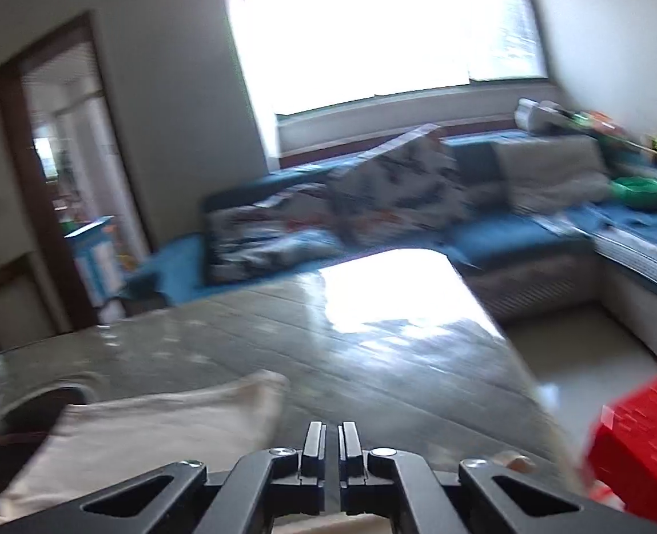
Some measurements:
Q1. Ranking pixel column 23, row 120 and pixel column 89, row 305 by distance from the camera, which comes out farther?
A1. pixel column 89, row 305

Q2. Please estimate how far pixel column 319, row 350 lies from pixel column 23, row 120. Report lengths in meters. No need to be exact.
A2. 2.9

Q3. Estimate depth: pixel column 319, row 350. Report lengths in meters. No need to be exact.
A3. 0.5

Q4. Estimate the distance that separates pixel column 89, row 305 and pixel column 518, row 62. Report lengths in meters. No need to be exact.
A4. 3.5

